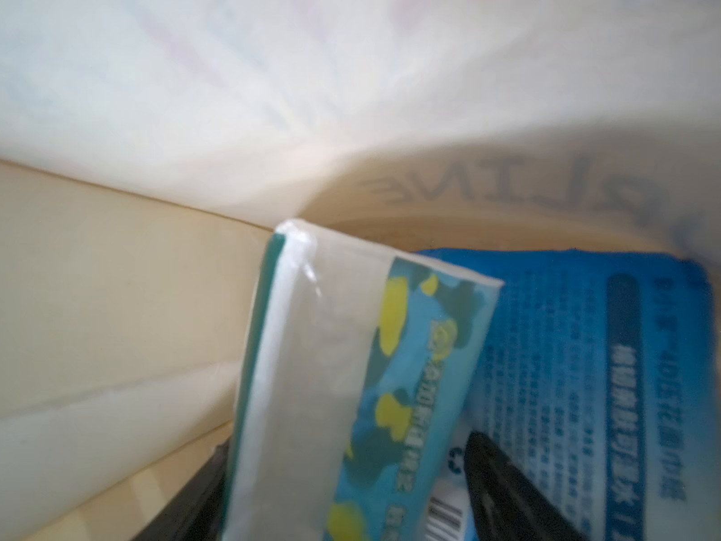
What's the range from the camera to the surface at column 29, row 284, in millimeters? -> 75mm
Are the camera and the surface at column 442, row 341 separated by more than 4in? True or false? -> False
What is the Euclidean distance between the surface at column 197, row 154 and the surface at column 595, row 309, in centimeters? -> 11.0cm
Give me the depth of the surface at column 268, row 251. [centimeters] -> 6.3cm
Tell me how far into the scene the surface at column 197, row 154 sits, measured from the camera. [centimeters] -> 6.8cm
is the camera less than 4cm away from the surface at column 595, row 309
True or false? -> False
